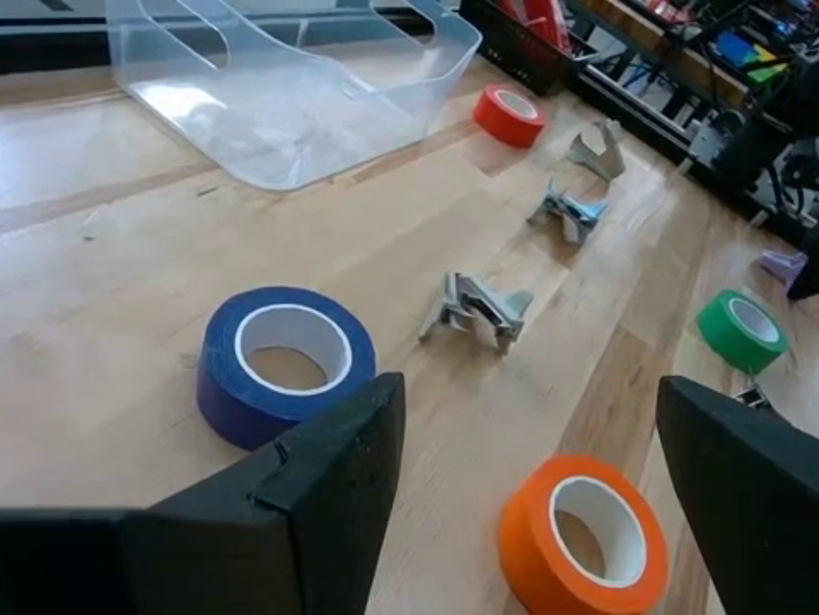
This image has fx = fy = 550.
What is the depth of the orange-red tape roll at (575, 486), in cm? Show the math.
True size ≈ 6.7 cm
Edges: (499, 535), (662, 535)
Size in pixels = 662 - 499 = 163 px
Distance from the camera = focal length · true size / size in pixels = 550 · 6.7 / 163 = 22.6 cm
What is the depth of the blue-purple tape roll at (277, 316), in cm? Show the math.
True size ≈ 6.5 cm
Edges: (198, 398), (350, 314)
Size in pixels = √((350 - 198)² + (398 - 314)²) = 174 px
Distance from the camera = focal length · true size / size in pixels = 550 · 6.5 / 174 = 20.5 cm
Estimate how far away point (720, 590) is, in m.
0.085
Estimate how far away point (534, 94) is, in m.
0.641
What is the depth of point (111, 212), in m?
0.241
